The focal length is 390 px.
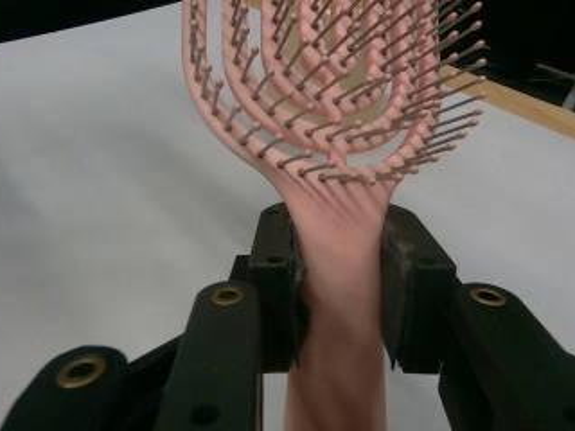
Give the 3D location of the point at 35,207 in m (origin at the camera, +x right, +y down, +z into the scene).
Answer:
(-0.173, -0.006, 0.270)

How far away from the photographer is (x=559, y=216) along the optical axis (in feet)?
0.907

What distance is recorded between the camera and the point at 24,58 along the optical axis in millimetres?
427

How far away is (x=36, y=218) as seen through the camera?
0.862ft

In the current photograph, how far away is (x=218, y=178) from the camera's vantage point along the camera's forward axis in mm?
295

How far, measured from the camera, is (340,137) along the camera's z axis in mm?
79

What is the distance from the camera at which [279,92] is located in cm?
8.0

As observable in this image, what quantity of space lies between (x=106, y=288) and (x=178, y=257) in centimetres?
4.3

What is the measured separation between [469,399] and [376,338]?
2.6 cm

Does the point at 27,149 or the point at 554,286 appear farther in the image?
the point at 27,149

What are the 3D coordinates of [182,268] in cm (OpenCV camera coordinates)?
(-6.3, 3.2, 23.6)

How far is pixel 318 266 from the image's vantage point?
88mm

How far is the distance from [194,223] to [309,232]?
18.8 cm

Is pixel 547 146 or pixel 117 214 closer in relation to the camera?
pixel 117 214

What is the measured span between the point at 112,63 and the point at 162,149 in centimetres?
17.7

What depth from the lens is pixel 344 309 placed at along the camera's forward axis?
0.286ft

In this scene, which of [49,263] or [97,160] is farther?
[97,160]
